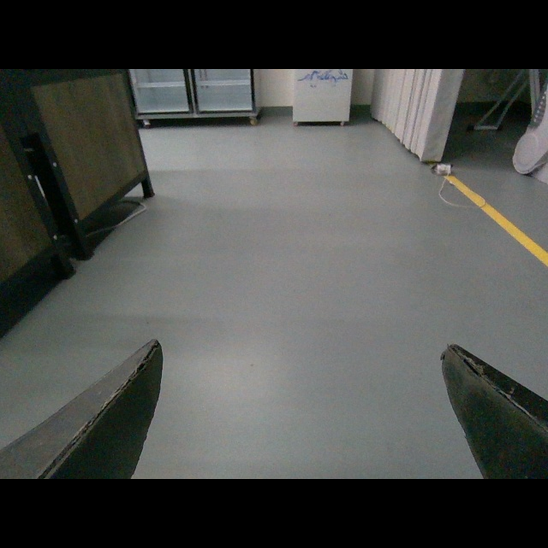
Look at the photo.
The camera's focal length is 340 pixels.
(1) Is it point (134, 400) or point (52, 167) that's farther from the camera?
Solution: point (52, 167)
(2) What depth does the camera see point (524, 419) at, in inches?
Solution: 2.8
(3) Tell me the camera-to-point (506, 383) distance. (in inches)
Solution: 3.1
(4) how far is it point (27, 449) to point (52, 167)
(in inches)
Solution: 51.1
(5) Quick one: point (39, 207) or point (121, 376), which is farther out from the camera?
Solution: point (39, 207)
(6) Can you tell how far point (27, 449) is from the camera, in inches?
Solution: 2.4
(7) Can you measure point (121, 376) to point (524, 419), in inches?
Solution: 3.5
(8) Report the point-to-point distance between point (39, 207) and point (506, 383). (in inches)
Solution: 51.1
